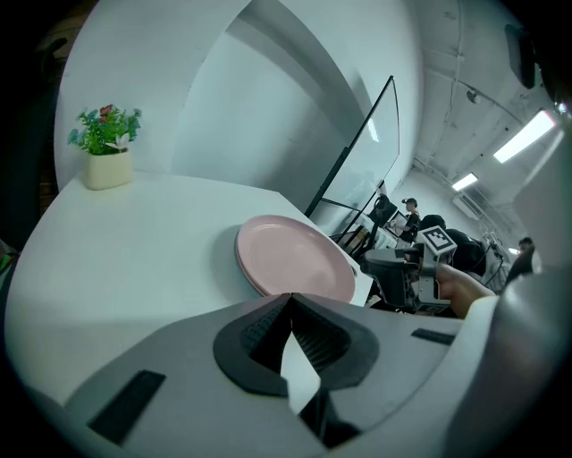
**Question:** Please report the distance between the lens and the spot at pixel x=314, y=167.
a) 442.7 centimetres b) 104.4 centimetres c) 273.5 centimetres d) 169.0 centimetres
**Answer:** b)

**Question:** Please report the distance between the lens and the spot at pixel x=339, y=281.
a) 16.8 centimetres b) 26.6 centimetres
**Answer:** b)

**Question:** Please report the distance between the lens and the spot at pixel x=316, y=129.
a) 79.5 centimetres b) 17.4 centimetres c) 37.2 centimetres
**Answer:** a)

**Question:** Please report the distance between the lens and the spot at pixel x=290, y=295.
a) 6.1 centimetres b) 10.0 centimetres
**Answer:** b)

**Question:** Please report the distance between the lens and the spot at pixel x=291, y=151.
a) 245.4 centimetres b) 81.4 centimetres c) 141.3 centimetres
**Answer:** b)

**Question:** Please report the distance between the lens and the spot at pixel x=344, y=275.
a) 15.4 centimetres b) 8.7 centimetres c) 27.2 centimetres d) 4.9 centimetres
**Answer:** c)

